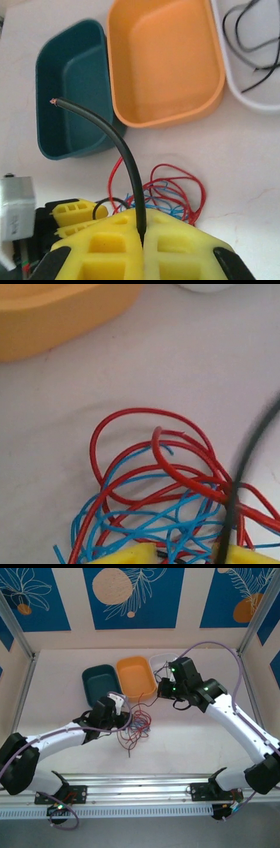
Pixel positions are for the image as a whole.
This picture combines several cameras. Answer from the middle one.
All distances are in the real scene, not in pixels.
Any idea how far the spot at (231, 359) is from the spot at (207, 311)?
4.7 centimeters
The spot at (231, 359) — depth?
26.3 centimeters
If you measured from the camera, would the spot at (1, 526) or the spot at (207, 311) be closer?
The spot at (1, 526)
